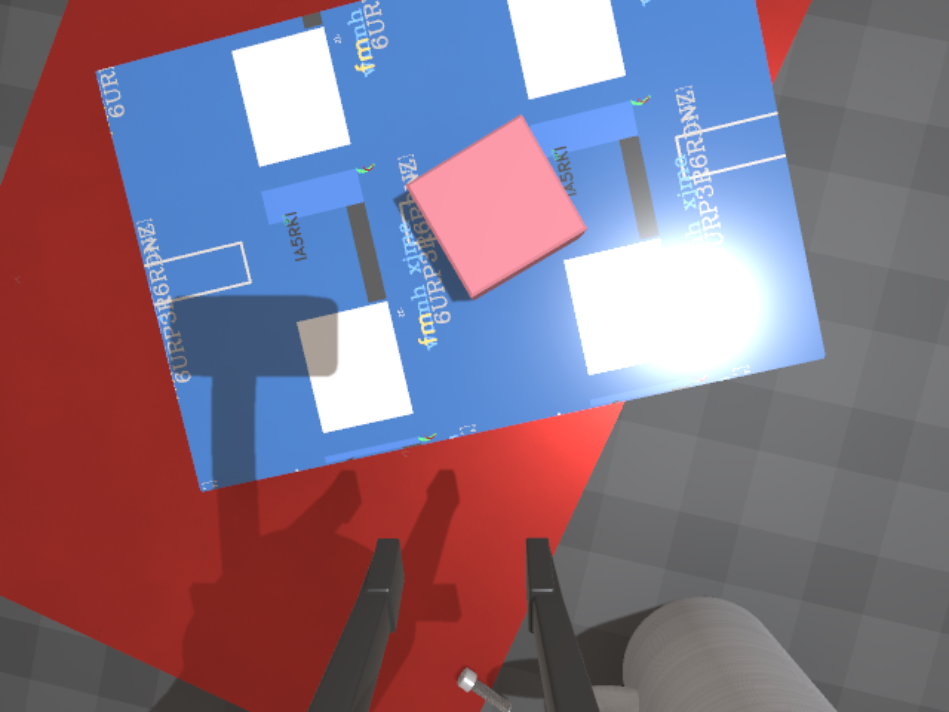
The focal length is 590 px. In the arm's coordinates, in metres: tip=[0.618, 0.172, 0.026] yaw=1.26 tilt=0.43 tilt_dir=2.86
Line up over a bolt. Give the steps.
Bolt: pixel (482, 690)
Spot straight below the gripper: (478, 472)
Offset right in the image ≈ 0.000 m
Offset up in the image ≈ -0.091 m
Image right, in the arm's axes = (cos(yaw), sin(yaw)) = (cos(1.26), sin(1.26)) = (0.306, 0.952)
Image up, in the arm's axes = (-sin(yaw), cos(yaw)) = (-0.952, 0.306)
Move = offset right × image right + offset up × image up = 0.000 × (0.306, 0.952) + (-0.091) × (-0.952, 0.306) = (0.087, -0.028) m
New position = tip + move = (0.618, 0.172) + (0.087, -0.028) = (0.705, 0.144) m
Length of the move = √(0.087² + (-0.028)²) = 0.091 m
Lined up already (within 0.02 m)? 0.091 ≥ 0.02, so no
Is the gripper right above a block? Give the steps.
Block: pixel (497, 208)
Spot straight below the gripper: (478, 472)
Offset right in the image ≈ 0.011 m
Offset up in the image ≈ 0.101 m
Image right, in the arm's axes = (cos(yaw), sin(yaw)) = (cos(1.26), sin(1.26)) = (0.306, 0.952)
Image up, in the arm's axes = (-sin(yaw), cos(yaw)) = (-0.952, 0.306)
Move = offset right × image right + offset up × image up = 0.011 × (0.306, 0.952) + 0.101 × (-0.952, 0.306) = (-0.093, 0.041) m
New position = tip + move = (0.618, 0.172) + (-0.093, 0.041) = (0.525, 0.213) m
Length of the move = √((-0.093)² + 0.041²) = 0.102 m
Lined up (within 0.02 m)? 0.102 ≥ 0.02, so no
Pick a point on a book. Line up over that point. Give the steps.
Book: pixel (359, 282)
Spot straight below the gripper: (478, 472)
Offset right in the image ≈ -0.043 m
Offset up in the image ≈ 0.080 m
Image right, in the arm's axes = (cos(yaw), sin(yaw)) = (cos(1.26), sin(1.26)) = (0.306, 0.952)
Image up, in the arm's axes = (-sin(yaw), cos(yaw)) = (-0.952, 0.306)
Move = offset right × image right + offset up × image up = -0.043 × (0.306, 0.952) + 0.080 × (-0.952, 0.306) = (-0.089, -0.016) m
New position = tip + move = (0.618, 0.172) + (-0.089, -0.016) = (0.529, 0.156) m
Length of the move = √((-0.089)² + (-0.016)²) = 0.090 m
Lined up already (within 0.02 m)? 0.090 ≥ 0.02, so no
